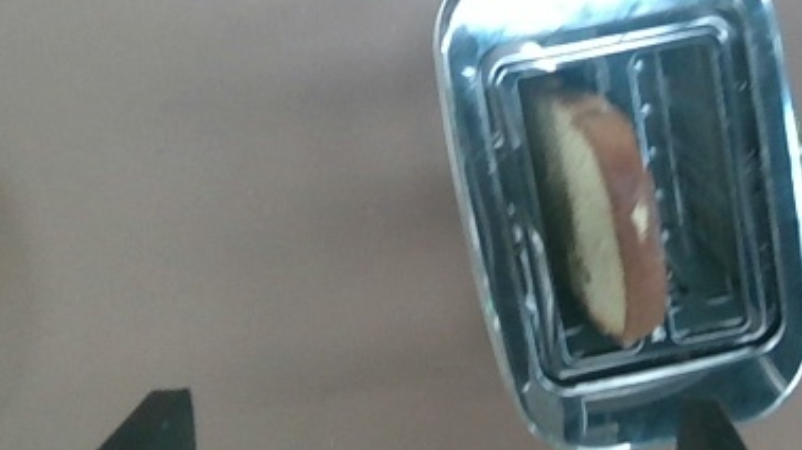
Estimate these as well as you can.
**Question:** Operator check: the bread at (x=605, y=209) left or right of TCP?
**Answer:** right

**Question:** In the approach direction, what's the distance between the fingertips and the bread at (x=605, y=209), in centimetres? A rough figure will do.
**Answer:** around 17 cm

